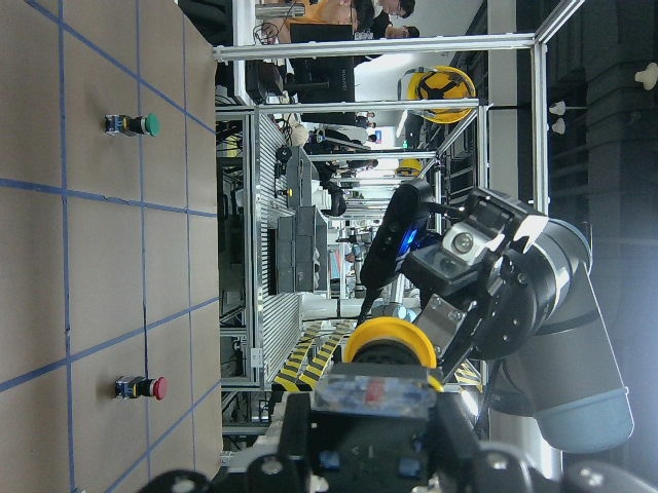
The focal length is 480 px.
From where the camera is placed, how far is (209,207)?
52.38 inches

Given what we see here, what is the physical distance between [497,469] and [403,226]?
23.7 centimetres

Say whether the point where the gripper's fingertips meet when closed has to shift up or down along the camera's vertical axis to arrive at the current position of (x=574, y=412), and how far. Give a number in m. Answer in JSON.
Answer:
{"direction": "down", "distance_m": 0.074}

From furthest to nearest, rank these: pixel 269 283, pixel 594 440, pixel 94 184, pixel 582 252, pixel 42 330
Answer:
pixel 269 283 > pixel 94 184 > pixel 42 330 > pixel 582 252 > pixel 594 440

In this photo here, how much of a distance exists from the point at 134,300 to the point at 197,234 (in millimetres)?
377

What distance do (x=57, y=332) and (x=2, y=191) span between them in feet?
0.690

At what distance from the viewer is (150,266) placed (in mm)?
961

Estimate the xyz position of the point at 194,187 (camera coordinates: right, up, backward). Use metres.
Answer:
(-0.350, 0.156, -1.218)

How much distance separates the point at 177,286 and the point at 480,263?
0.980 metres

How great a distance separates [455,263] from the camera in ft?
0.687

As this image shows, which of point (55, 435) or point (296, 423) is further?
point (55, 435)

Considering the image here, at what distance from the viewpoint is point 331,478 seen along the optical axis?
13.5 cm

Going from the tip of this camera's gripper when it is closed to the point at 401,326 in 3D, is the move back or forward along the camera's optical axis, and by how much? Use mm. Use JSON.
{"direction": "forward", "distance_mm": 39}

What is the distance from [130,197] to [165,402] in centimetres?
44.8

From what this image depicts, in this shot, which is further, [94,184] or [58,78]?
[94,184]

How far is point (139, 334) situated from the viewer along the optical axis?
90.7 cm

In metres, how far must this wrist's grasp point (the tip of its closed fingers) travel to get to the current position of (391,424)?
0.030

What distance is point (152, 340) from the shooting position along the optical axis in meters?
0.968

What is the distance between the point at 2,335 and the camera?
0.562 meters

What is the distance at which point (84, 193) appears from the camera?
0.733 m

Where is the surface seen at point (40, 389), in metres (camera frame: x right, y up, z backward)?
(-0.384, -0.187, -0.626)

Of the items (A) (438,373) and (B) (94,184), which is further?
(B) (94,184)

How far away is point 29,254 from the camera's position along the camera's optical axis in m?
0.609

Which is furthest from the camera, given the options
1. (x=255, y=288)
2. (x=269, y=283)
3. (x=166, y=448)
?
(x=269, y=283)

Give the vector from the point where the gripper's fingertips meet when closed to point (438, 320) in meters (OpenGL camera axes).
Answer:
(0.041, 0.021, -0.080)

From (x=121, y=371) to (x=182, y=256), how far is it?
0.355m

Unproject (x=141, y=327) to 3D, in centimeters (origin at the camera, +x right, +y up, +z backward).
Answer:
(-36.6, -15.2, -91.7)
